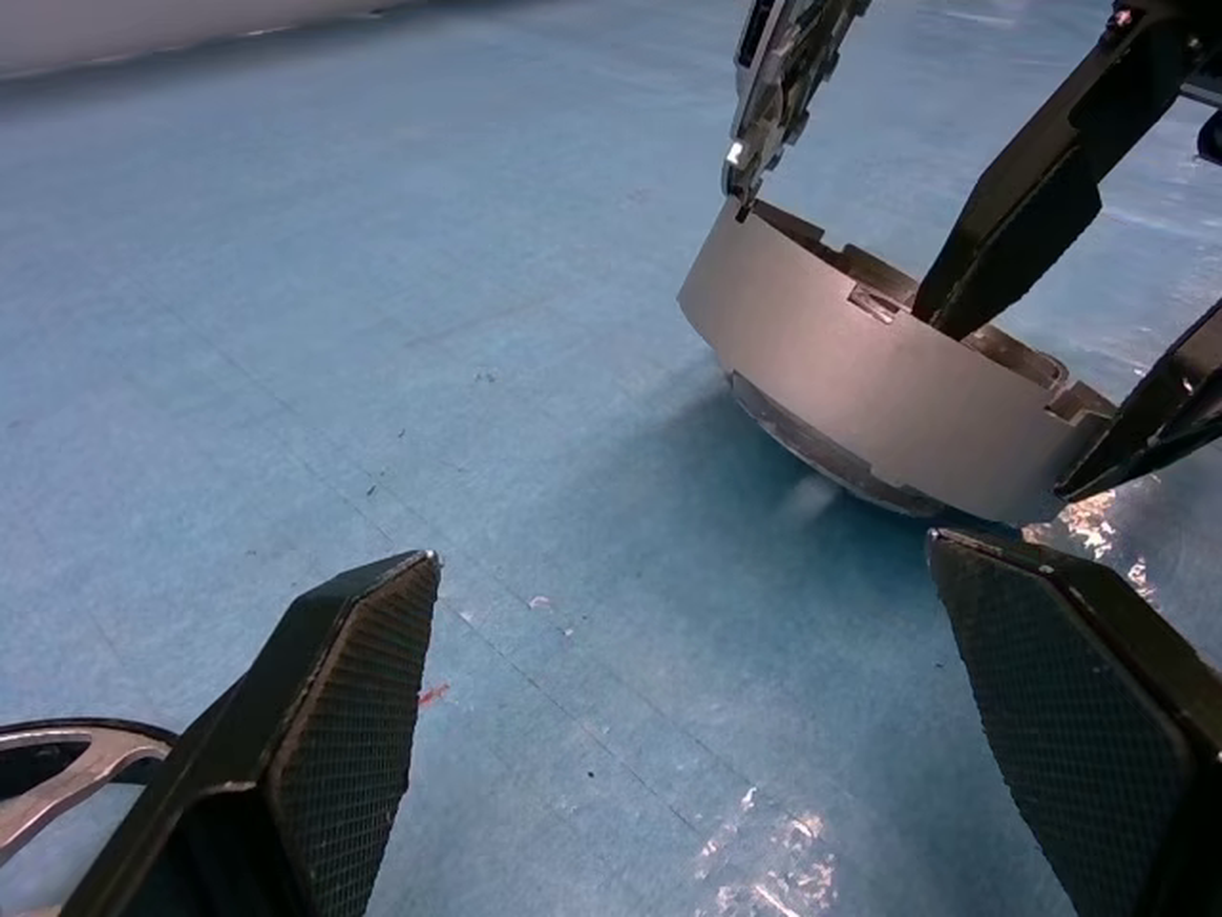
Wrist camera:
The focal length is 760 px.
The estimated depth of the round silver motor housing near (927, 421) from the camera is 12.6 centimetres.
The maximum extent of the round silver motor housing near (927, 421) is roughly 8.1 centimetres.
